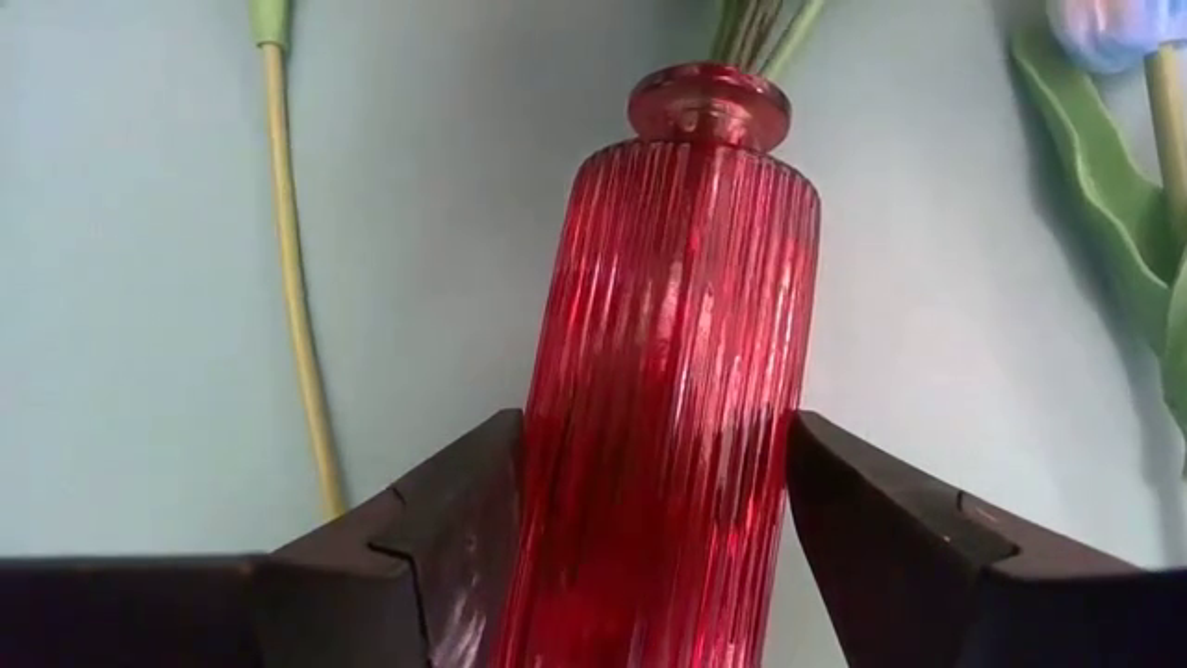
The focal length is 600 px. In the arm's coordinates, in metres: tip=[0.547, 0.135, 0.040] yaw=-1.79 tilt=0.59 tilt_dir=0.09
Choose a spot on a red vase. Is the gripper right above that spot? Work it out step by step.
Red vase: at (672, 353)
Spot straight below the gripper: (659, 437)
Gap right in the image ≈ 0.004 m
Gap up in the image ≈ 0.012 m
Image right, in the arm's axes = (cos(yaw), sin(yaw)) = (cos(-1.79), sin(-1.79)) = (-0.217, -0.976)
Image up, in the arm's axes = (-sin(yaw), cos(yaw)) = (0.976, -0.217)
Move = gap right × image right + gap up × image up = 0.004 × (-0.217, -0.976) + 0.012 × (0.976, -0.217) = (0.011, -0.007) m
New position = tip + move = (0.547, 0.135) + (0.011, -0.007) = (0.558, 0.128) m
Length of the move = √(0.011² + (-0.007)²) = 0.013 m
Lined up (within 0.02 m)? 0.013 < 0.02, so yes
